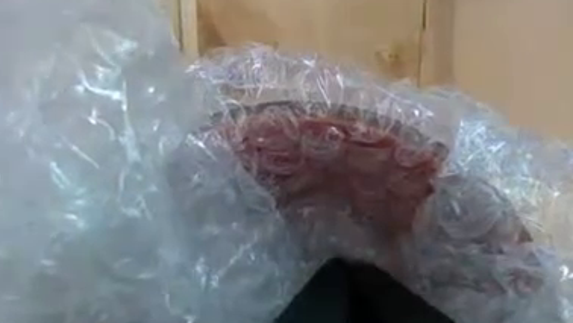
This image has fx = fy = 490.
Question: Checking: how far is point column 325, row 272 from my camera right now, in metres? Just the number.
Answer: 0.095

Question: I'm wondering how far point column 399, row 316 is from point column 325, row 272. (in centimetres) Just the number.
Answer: 2.3

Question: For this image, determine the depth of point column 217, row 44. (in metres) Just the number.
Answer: 0.186

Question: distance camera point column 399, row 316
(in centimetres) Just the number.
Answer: 7.4

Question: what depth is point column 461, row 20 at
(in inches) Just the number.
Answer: 7.5

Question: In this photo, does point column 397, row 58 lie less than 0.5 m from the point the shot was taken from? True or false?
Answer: True

